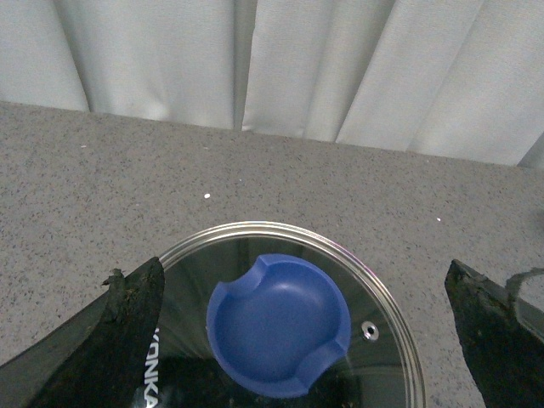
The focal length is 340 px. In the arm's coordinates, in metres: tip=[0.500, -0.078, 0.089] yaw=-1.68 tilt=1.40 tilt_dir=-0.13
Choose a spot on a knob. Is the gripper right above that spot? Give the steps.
Knob: at (280, 323)
Going straight down, the gripper lands at: (280, 354)
Gap right in the image ≈ 0.000 m
Gap up in the image ≈ 0.012 m
Image right, in the arm's axes = (cos(yaw), sin(yaw)) = (cos(-1.68), sin(-1.68)) = (-0.109, -0.994)
Image up, in the arm's axes = (-sin(yaw), cos(yaw)) = (0.994, -0.109)
Move = gap right × image right + gap up × image up = 0.000 × (-0.109, -0.994) + 0.012 × (0.994, -0.109) = (0.012, -0.001) m
Target = tip + move = (0.500, -0.078) + (0.012, -0.001) = (0.512, -0.079) m
Distance to move = √(0.012² + (-0.001)²) = 0.012 m
Lined up (within 0.02 m)? 0.012 < 0.02, so yes
